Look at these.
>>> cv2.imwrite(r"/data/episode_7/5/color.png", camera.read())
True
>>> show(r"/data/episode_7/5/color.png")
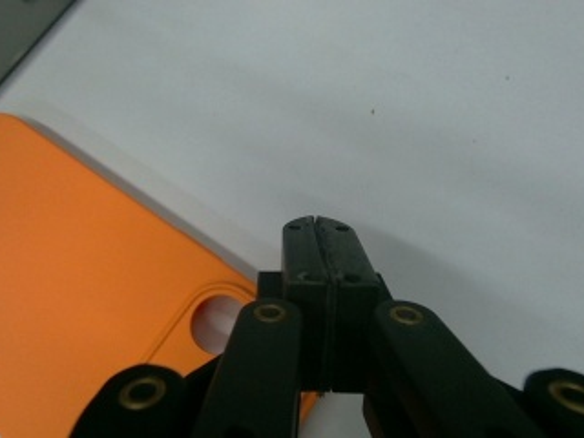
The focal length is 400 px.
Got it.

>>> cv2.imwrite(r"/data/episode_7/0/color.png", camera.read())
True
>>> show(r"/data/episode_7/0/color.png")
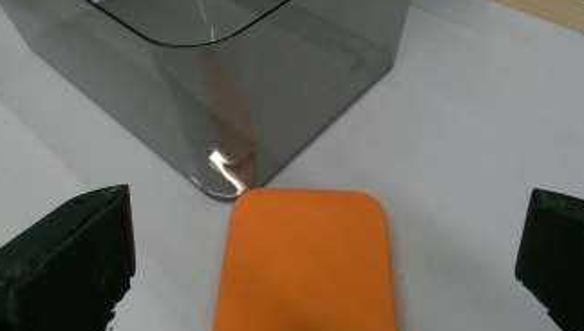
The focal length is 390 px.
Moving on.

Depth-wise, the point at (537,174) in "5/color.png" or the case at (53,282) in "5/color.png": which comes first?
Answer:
the case at (53,282) in "5/color.png"
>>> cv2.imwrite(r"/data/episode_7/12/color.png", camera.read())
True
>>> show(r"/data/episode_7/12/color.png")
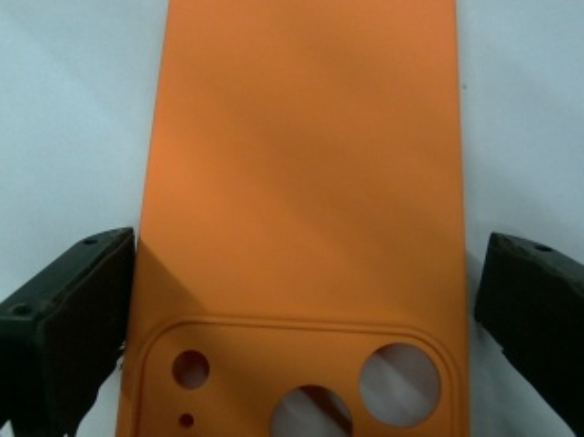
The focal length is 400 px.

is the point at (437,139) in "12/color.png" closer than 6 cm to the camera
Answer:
no
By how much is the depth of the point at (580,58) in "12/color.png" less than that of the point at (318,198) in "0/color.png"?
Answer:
7.8 cm
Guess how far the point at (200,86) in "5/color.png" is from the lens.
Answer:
15.8 cm
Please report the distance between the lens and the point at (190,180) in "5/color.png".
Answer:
14.5 cm
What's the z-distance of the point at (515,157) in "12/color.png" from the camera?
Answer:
11.0 cm
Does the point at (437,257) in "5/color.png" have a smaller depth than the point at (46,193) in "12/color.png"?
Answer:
no
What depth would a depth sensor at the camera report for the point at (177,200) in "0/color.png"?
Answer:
20.6 cm
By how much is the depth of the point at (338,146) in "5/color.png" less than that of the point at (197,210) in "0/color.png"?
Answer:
5.0 cm
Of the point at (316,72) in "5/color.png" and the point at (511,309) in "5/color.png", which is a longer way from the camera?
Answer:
the point at (316,72) in "5/color.png"
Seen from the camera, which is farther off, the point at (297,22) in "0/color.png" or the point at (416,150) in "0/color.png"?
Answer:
the point at (416,150) in "0/color.png"
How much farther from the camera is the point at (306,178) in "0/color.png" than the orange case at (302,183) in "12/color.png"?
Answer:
13.0 cm
